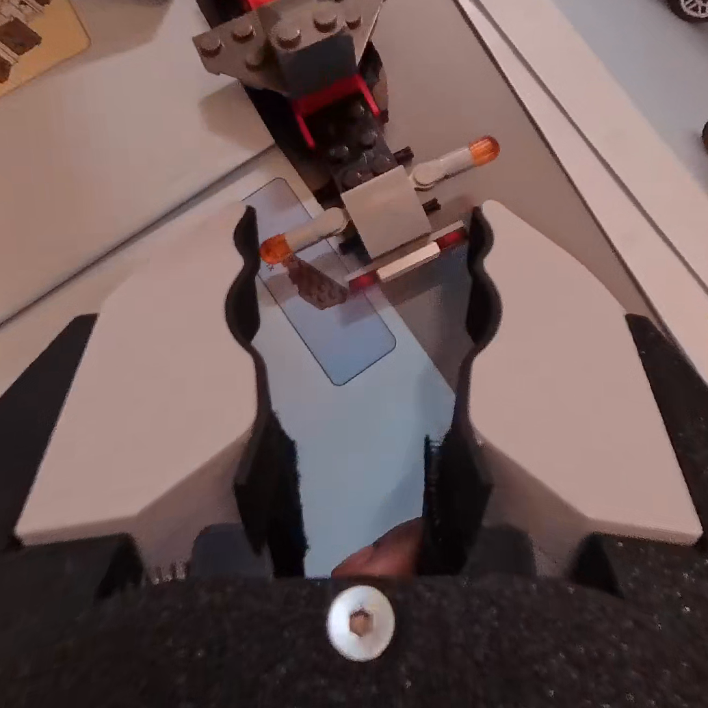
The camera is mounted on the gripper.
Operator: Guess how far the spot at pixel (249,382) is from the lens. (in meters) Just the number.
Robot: 0.082
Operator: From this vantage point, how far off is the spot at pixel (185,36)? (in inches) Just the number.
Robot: 5.4
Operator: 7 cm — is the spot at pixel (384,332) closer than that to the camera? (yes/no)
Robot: no
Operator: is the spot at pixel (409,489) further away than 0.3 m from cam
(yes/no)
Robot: no
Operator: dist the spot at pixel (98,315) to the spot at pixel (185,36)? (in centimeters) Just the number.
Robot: 9.2
